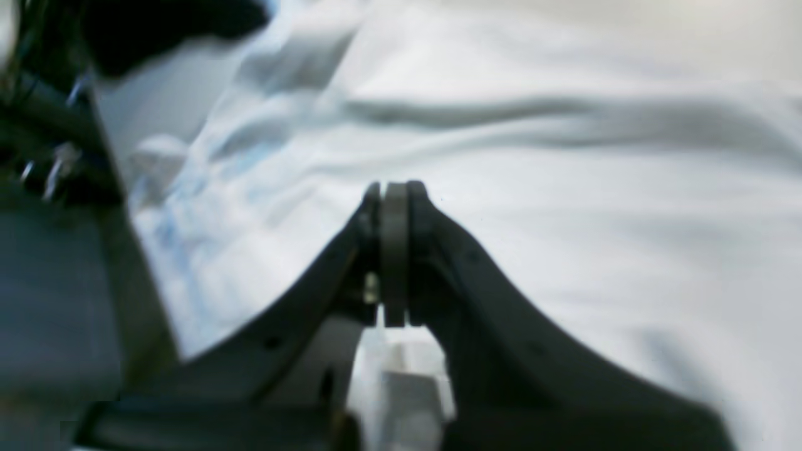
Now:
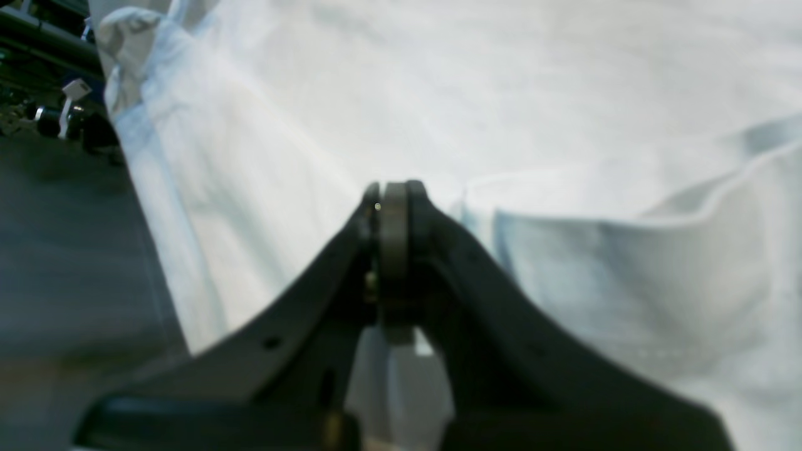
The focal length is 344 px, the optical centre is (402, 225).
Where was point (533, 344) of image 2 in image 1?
on the gripper
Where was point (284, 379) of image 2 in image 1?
on the gripper
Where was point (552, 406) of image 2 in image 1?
on the gripper
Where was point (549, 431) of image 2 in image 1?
on the gripper
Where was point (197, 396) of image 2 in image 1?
on the gripper
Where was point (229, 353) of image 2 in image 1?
on the gripper
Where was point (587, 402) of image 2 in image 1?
on the gripper
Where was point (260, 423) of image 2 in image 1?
on the gripper
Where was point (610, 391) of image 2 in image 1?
on the gripper
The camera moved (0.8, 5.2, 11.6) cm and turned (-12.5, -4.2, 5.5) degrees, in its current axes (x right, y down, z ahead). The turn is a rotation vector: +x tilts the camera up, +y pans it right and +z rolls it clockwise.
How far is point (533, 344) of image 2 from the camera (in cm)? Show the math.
Match in image 1: it moves with the camera, so can't triangulate
Estimated depth: about 5.8 cm
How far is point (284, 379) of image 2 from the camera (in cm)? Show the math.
Match in image 1: it moves with the camera, so can't triangulate
Estimated depth: about 5.5 cm
